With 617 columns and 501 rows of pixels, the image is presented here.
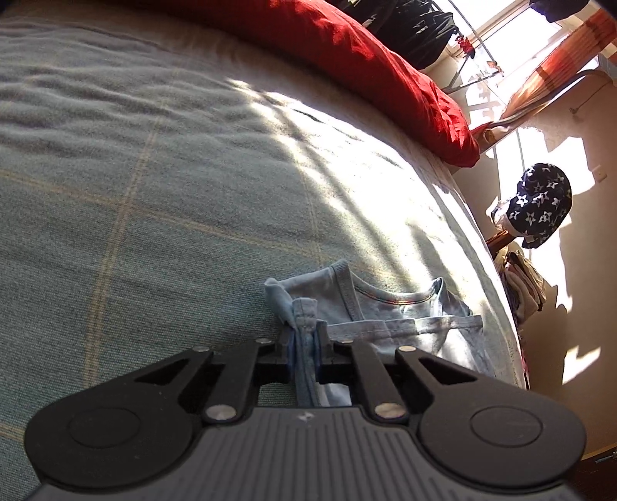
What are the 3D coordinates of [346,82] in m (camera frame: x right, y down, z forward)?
(0.095, -0.405, 0.562)

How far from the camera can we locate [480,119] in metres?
1.76

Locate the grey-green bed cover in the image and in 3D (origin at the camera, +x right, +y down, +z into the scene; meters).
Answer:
[154, 192], at (-0.109, -0.049, 0.183)

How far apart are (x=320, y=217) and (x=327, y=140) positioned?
0.17 metres

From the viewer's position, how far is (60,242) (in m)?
0.12

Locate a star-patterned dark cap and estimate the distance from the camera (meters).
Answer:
(540, 204), 0.896 meters

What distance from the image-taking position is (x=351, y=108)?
53.2 centimetres

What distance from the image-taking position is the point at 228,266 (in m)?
0.19

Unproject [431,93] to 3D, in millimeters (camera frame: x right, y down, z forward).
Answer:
(418, -550, 768)

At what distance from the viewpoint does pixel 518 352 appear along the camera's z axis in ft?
1.91

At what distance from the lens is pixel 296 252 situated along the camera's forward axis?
24.0 cm

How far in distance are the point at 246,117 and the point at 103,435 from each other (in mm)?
331

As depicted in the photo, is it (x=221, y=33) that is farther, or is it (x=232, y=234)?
(x=221, y=33)

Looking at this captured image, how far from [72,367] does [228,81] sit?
368mm

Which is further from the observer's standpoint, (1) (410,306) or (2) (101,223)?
(1) (410,306)

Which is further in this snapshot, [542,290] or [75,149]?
[542,290]

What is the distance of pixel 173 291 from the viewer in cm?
16.1

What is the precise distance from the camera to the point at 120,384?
0.06 m

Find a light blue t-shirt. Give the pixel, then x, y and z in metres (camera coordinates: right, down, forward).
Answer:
(401,323), at (0.095, 0.063, 0.268)

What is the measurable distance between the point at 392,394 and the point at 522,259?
1.47 meters
